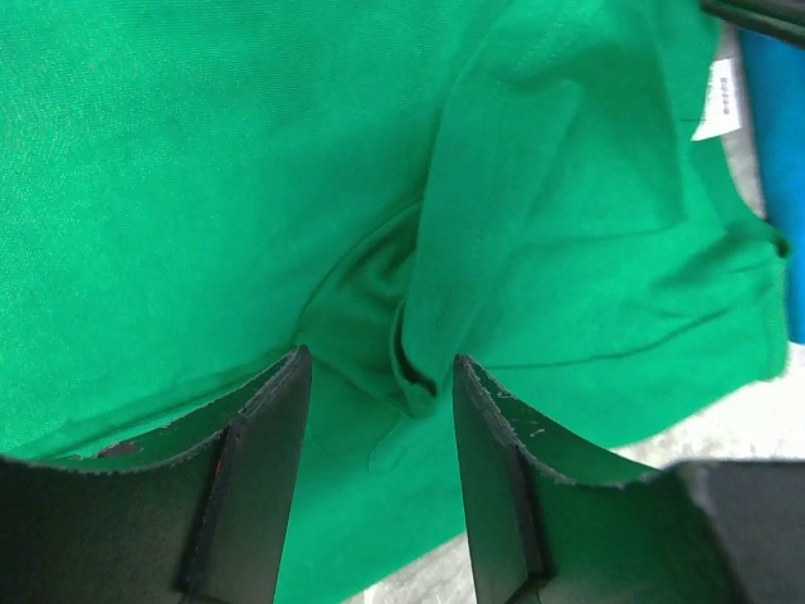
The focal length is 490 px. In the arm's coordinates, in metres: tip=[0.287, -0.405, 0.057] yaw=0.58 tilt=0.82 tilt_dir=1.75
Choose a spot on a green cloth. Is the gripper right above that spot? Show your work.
Green cloth: pixel (393, 185)
Going straight down, the gripper lands at: (357, 346)
Gap right in the picture ≈ 0.015 m
Gap up in the picture ≈ 0.055 m
Picture right, in the arm's axes = (cos(yaw), sin(yaw)) = (cos(0.58), sin(0.58)) = (0.836, 0.548)
Picture up, in the arm's axes = (-sin(yaw), cos(yaw)) = (-0.548, 0.836)
Move = gap right × picture right + gap up × picture up = 0.015 × (0.836, 0.548) + 0.055 × (-0.548, 0.836) = (-0.018, 0.054) m
Goal = tip + move = (0.287, -0.405) + (-0.018, 0.054) = (0.269, -0.351) m
Length of the move = √((-0.018)² + 0.054²) = 0.057 m
Lined up (within 0.02 m)? 0.057 ≥ 0.02, so no
